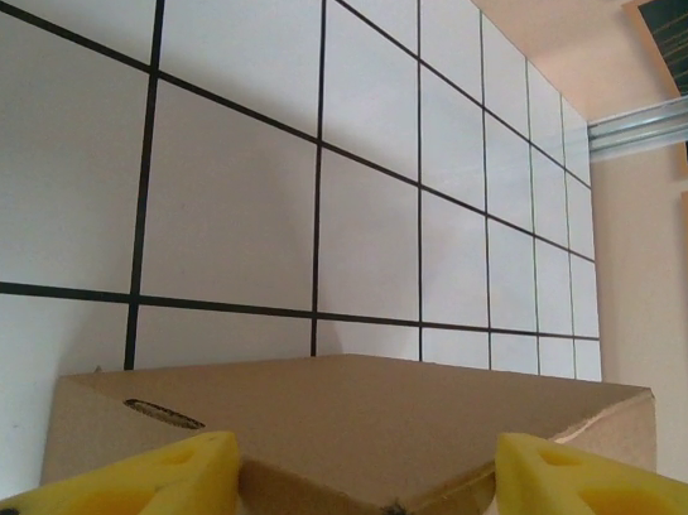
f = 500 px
The straight-line distance between the gripper tips and the box at <359, 410> is 0.05 m.
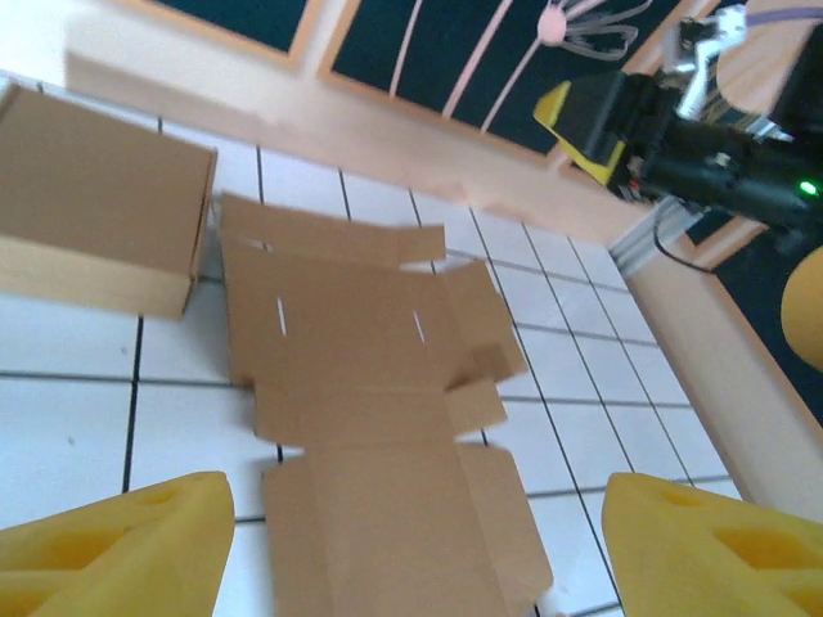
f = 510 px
The straight-line distance between the gripper tips and the blank at <373, 386> is 0.36 m.
